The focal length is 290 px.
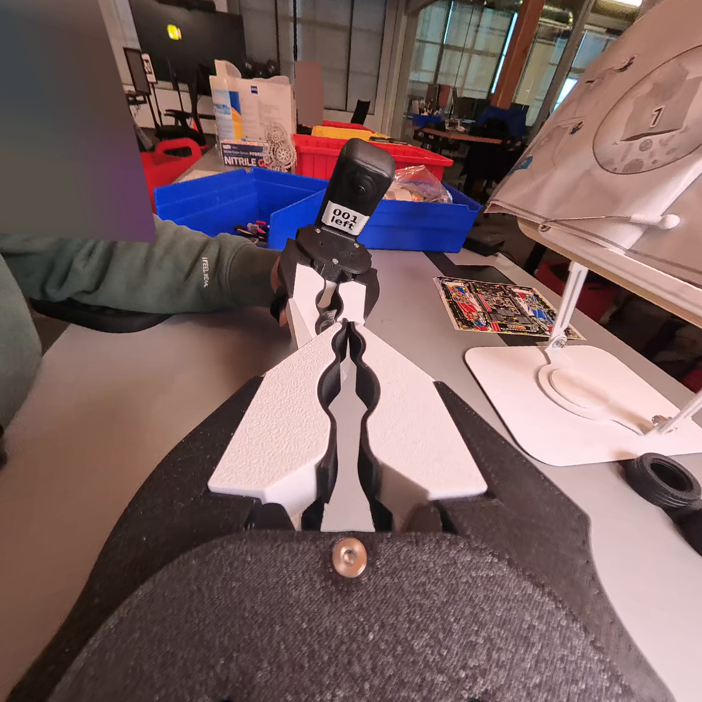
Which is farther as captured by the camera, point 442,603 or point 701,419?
point 701,419

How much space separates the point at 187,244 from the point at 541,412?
0.45 meters

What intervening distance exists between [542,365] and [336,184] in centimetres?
33.1

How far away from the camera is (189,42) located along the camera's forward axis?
15.808ft

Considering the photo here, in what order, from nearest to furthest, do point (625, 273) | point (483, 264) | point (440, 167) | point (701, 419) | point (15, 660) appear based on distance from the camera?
point (15, 660) < point (625, 273) < point (701, 419) < point (483, 264) < point (440, 167)

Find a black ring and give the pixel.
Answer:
[664, 482]

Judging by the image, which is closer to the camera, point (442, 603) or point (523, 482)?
point (442, 603)

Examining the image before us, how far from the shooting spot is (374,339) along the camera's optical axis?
117 mm

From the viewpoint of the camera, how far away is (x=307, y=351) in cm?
10.9

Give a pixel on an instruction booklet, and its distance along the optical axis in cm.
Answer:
(607, 133), 25.9 cm

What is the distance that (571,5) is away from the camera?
440.3 centimetres

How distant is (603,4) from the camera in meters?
4.24

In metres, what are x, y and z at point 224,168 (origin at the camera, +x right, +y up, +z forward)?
(-0.396, 0.573, 0.922)

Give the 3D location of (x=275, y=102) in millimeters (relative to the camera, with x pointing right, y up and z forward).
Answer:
(-258, 853, 1011)

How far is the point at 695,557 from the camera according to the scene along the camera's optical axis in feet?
0.74

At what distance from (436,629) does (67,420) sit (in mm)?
341

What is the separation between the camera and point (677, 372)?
157.1cm

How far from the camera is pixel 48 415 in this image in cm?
26.1

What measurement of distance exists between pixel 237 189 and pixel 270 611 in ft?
2.43

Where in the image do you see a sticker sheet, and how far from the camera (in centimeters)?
(505, 304), 50.5 centimeters
